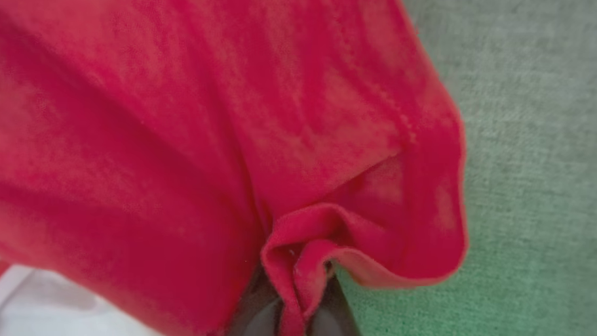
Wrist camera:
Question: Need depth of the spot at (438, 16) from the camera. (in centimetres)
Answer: around 9cm

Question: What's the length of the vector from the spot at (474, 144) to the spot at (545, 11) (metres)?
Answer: around 0.04m

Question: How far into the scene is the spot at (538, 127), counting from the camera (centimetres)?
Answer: around 8cm

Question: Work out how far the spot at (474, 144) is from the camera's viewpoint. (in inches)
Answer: around 3in

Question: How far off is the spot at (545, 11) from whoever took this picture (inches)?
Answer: around 3in

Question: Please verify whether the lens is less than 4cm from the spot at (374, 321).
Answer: no

